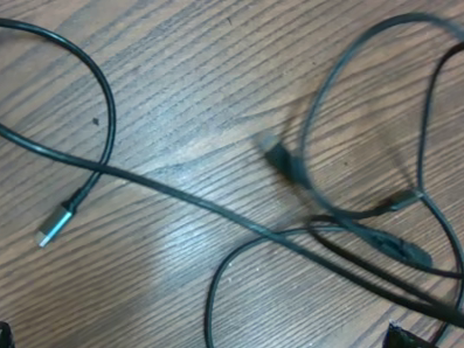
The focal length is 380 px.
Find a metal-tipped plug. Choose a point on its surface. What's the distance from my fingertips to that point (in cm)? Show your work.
Where the fingertips would meet: at (199, 344), depth: about 9.5 cm
Metal-tipped plug: at (55, 222), depth: about 23.7 cm
Ahead = object depth - fingertip depth = 23.7 - 9.5 = 14.2 cm
Right of the fingertips: about -9.1 cm
Down from the fingertips: about -2.6 cm
Straight-line distance = sqrt(ahead^2 + right^2 + down^2) = sqrt(14.2^2 + (-9.1)^2 + (-2.6)^2) = 17.1 cm
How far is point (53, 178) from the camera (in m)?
0.239
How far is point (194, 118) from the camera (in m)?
0.255
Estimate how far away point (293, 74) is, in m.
0.268
